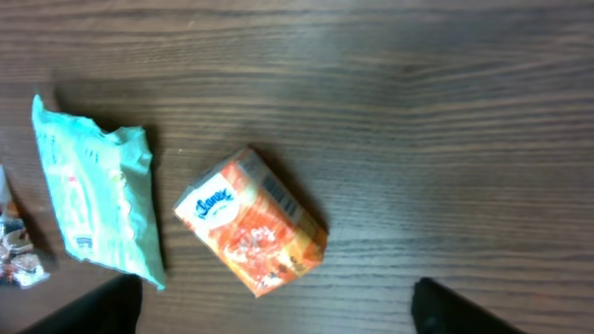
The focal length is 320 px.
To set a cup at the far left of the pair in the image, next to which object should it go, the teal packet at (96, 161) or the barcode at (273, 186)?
The teal packet.
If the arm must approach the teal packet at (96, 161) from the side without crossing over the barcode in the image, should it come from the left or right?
Left.
